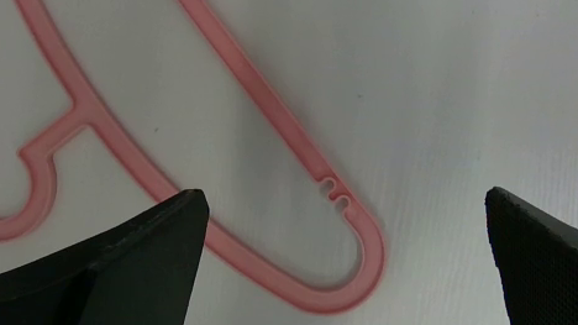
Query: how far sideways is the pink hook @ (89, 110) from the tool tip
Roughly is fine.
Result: Left: 0.17 metres.
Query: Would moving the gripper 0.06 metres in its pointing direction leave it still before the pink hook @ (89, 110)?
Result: Yes.
